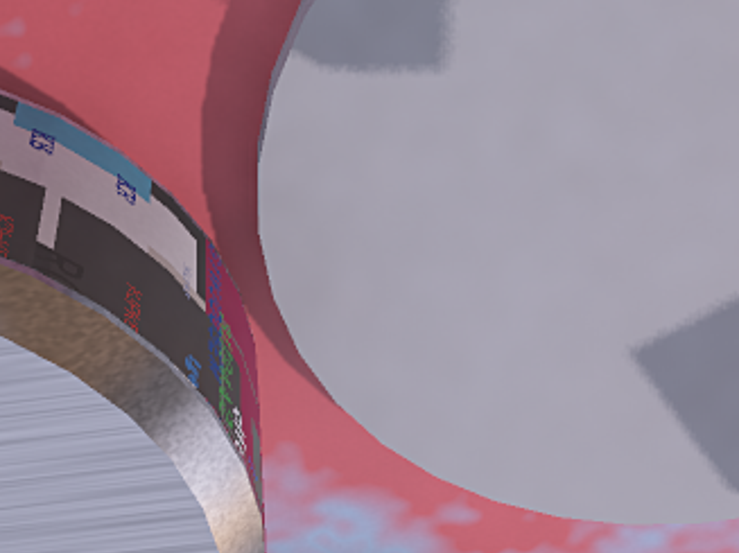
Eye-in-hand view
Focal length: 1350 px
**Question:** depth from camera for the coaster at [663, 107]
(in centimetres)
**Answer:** about 14.0 centimetres

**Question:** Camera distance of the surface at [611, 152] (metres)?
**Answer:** about 0.143 metres

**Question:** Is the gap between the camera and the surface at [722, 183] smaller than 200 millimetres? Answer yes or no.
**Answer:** yes

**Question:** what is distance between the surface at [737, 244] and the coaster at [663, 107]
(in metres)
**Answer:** about 0.020 metres

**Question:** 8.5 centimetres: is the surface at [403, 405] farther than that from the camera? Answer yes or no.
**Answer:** yes

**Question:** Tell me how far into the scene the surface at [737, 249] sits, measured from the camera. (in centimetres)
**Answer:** about 15.2 centimetres

